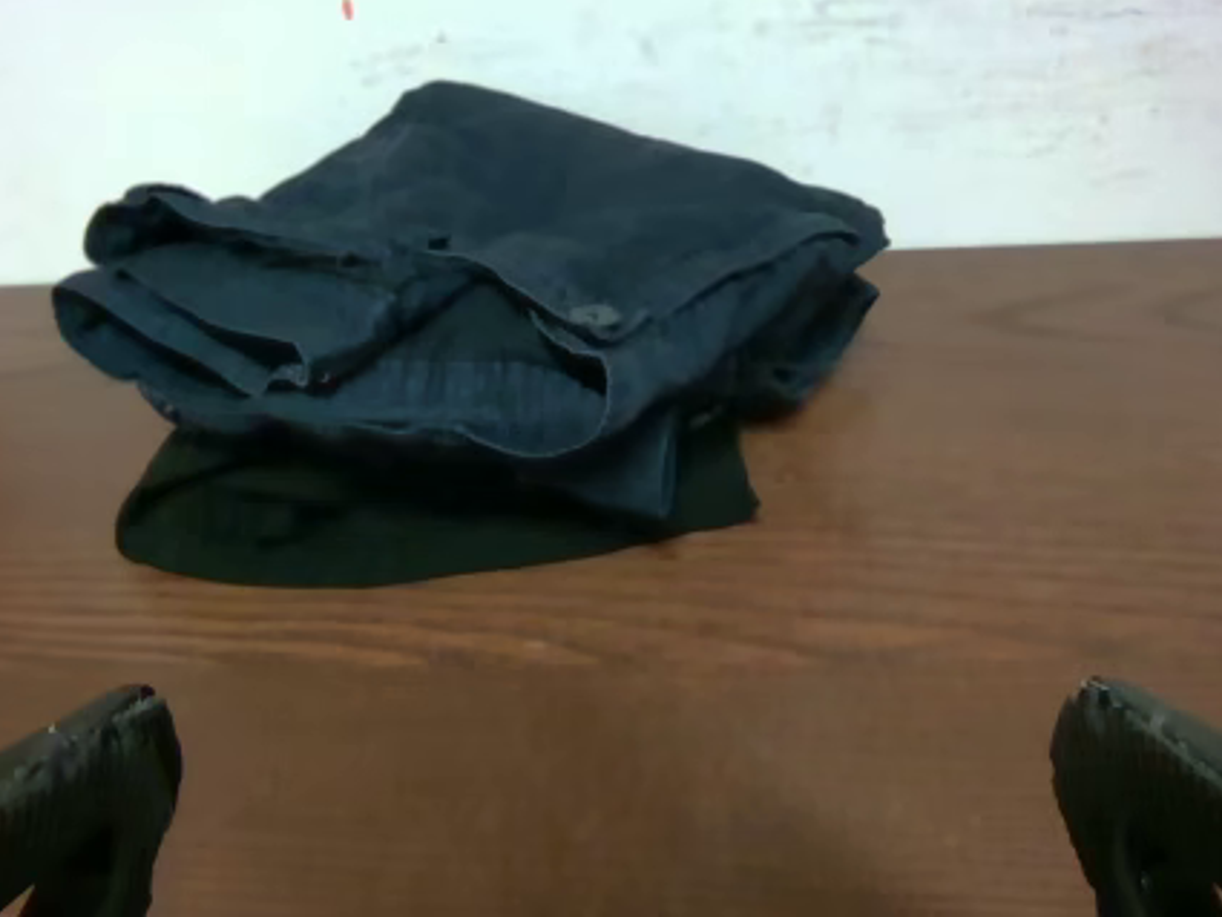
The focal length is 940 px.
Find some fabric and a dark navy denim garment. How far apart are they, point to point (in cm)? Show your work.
Fabric: at (257, 510), depth ≈ 37.3 cm
Dark navy denim garment: at (283, 309), depth ≈ 32.0 cm
Offset in the image plane ≈ 8.1 cm
Depth offset = 37.3 - 32.0 = 5.3 cm
Straight-line distance = sqrt(offset in the image plane^2 + depth offset^2) = sqrt(8.1^2 + 5.3^2) = 9.7 cm
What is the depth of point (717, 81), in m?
0.553
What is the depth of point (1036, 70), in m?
0.544
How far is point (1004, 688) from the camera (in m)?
0.304
